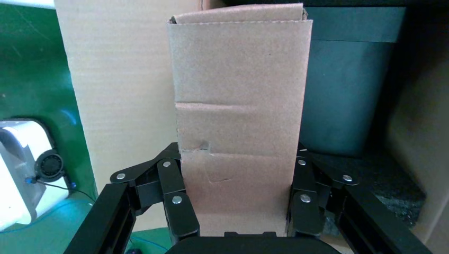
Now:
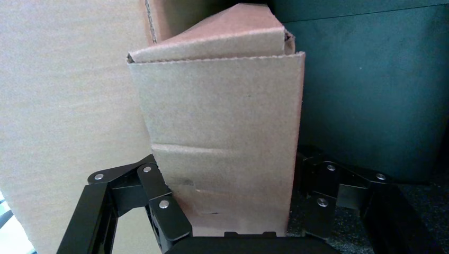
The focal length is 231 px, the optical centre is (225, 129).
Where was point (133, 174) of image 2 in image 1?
on the gripper
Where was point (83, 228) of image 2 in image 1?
on the gripper
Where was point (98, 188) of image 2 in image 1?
on the gripper
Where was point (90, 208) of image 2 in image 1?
on the gripper
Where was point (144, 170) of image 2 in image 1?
on the gripper
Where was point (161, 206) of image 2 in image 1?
on the gripper
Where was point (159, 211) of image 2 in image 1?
on the gripper
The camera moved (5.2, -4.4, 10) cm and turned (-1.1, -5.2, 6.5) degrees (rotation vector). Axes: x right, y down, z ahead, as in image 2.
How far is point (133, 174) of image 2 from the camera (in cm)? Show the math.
Same point in image 1: it moves with the camera, so can't triangulate
Depth ≈ 12.3 cm
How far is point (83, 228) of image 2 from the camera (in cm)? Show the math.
Same point in image 1: it moves with the camera, so can't triangulate
Depth ≈ 8.3 cm
